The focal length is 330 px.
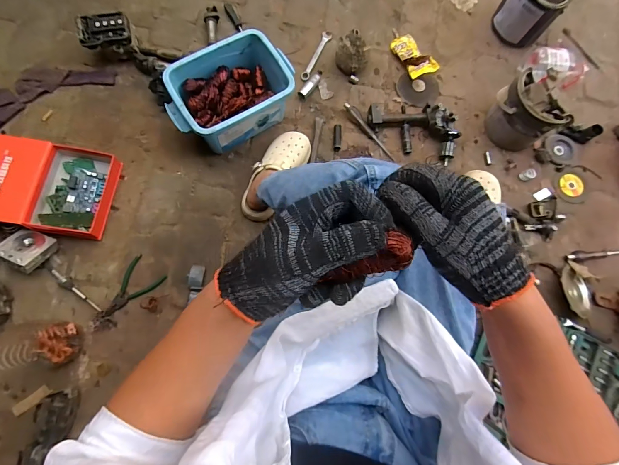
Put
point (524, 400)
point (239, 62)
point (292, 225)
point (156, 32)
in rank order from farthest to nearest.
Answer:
point (156, 32) → point (239, 62) → point (524, 400) → point (292, 225)

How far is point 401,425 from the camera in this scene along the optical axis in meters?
0.42

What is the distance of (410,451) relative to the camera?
0.41 m

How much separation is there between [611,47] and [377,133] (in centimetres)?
76.0

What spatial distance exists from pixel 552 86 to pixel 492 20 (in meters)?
0.31

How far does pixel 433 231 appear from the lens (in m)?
0.24

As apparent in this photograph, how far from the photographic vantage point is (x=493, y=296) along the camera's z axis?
239 mm

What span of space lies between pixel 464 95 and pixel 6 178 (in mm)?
1177

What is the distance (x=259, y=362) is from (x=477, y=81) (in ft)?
3.22

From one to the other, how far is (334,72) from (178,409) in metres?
0.90

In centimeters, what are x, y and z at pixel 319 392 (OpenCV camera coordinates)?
(1.2, 19.4, 40.1)

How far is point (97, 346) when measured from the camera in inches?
30.11

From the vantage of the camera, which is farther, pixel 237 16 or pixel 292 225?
pixel 237 16

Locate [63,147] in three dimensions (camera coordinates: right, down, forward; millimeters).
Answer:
(-612, -211, 821)

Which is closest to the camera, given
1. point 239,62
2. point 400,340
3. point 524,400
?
point 524,400

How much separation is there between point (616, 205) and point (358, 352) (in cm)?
92.2

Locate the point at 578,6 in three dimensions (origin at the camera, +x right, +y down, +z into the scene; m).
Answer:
(0.831, -0.698, 1.020)

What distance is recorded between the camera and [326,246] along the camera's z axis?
0.23m

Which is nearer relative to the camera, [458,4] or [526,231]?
[526,231]

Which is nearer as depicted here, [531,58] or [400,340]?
[400,340]

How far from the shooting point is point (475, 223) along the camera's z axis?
237 mm

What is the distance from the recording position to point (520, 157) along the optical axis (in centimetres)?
91.6

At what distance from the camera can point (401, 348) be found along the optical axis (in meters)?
0.42
